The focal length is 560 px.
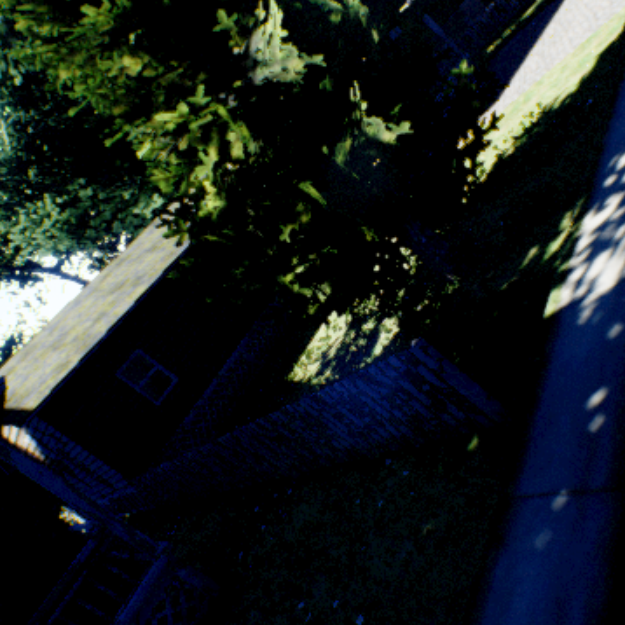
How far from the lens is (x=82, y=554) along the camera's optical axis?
8.72m

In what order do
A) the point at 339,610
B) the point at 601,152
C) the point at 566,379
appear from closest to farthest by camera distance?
1. the point at 566,379
2. the point at 339,610
3. the point at 601,152

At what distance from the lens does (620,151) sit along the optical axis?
23.1 ft

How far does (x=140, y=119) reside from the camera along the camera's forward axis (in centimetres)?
809

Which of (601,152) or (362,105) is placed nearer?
(362,105)

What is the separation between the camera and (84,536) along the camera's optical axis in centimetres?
1292

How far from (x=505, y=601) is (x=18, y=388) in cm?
1664

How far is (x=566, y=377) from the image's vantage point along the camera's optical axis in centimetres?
506

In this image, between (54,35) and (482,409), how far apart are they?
24.2 ft

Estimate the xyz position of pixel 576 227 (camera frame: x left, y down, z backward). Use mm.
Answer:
(-3354, -1087, -6698)

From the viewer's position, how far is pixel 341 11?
6.61 metres

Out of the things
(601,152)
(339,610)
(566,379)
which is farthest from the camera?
(601,152)

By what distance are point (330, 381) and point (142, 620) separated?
4951 mm

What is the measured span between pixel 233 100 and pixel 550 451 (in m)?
5.83

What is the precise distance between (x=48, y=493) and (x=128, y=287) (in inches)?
1024

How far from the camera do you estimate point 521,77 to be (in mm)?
15942

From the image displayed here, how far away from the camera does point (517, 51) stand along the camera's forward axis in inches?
770

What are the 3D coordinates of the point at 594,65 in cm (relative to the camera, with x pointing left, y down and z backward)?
(-592, -519, -1077)

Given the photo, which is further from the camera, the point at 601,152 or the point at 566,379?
the point at 601,152

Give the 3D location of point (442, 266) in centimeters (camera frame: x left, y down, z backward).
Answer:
(-227, -83, -938)

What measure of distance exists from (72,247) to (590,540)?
3940cm

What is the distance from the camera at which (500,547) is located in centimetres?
447
